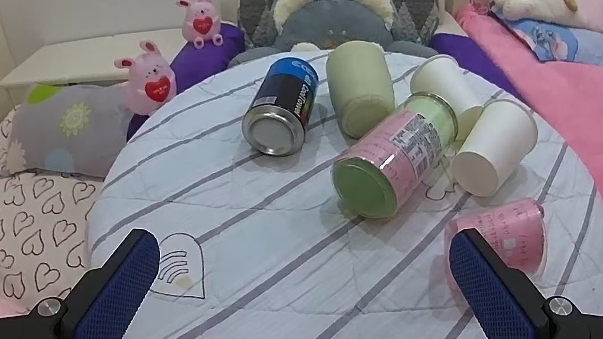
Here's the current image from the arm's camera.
Is the list [the pink-and-green jar @ <387, 163>, the pink cup @ <510, 232>] already sorted by image x from largest to smallest, with x growing rightward?
A: yes
B: no
B: no
If pixel size alone were used to judge real size, would that method underestimate or overestimate the grey plush cat @ <333, 29> relative to the pink cup @ <510, 232>?
A: underestimate
B: overestimate
A: underestimate
Suppose the picture is rotated 270 degrees counterclockwise. Is the grey pillow @ <70, 126> then in the top or bottom half?
A: top
B: bottom
A: top
In a depth map where nearer surfaces are rendered brighter, which of the grey plush cat @ <333, 29> or the pink-and-green jar @ <387, 163> would appear darker?
A: the grey plush cat
B: the pink-and-green jar
A: the grey plush cat
Turn the photo upside down with a half-turn. Is the pink cup @ <510, 232> then to the left or right of the pink-and-green jar @ <387, 163>?
A: left
B: right
A: left
